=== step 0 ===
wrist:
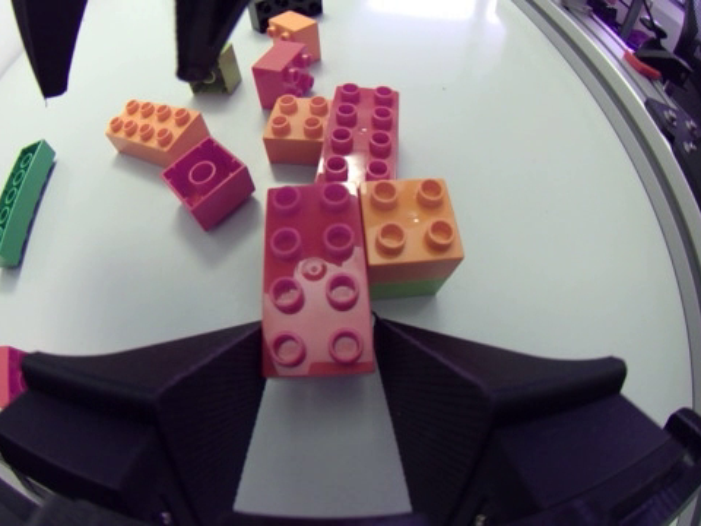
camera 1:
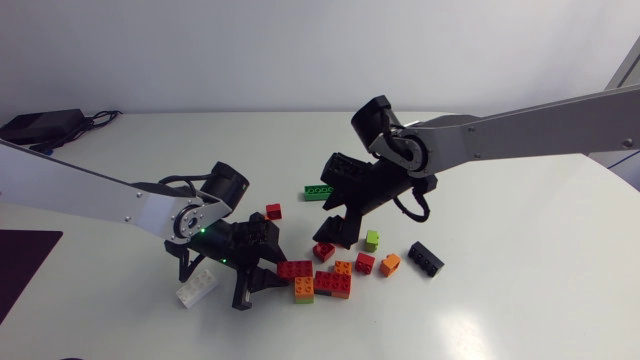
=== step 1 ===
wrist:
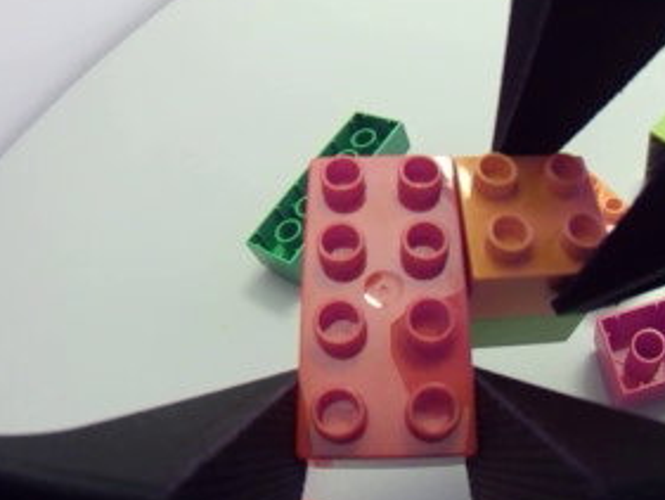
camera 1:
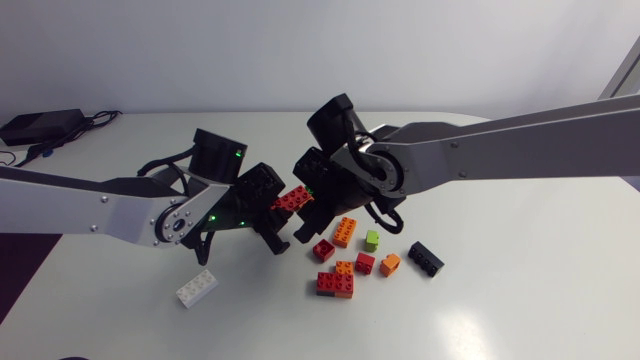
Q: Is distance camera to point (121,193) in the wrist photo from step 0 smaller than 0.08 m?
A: no
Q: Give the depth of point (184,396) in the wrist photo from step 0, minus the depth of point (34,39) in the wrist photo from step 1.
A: -0.453 m
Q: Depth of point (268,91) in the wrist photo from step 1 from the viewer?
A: 0.370 m
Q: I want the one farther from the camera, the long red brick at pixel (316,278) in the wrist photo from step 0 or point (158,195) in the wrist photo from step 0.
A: point (158,195) in the wrist photo from step 0
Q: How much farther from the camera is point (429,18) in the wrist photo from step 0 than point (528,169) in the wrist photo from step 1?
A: 0.123 m
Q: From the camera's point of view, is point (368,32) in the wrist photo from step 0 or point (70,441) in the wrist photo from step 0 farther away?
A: point (368,32) in the wrist photo from step 0
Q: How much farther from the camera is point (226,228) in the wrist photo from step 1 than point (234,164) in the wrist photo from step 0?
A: 0.163 m
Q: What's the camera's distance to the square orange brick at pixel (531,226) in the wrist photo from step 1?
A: 0.099 m
